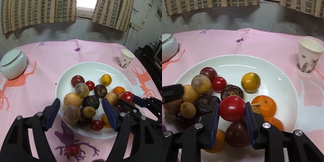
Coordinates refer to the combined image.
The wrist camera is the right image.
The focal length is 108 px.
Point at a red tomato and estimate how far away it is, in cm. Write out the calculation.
Pixel: (232, 110)
Edges: (219, 108), (245, 108)
Size in pixels = 245 − 219 = 26 px
True size ≈ 2.7 cm
Depth = focal length × true size / size in pixels = 108 × 2.7 / 26 = 11.2 cm
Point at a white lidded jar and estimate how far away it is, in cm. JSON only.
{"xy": [163, 50], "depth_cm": 31.9}
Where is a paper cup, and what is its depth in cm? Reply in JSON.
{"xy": [309, 57], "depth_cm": 20.1}
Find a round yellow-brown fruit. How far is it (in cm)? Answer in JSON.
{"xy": [201, 84], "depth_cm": 19.0}
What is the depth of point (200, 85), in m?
0.19
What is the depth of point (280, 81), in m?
0.21
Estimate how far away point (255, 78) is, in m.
0.20
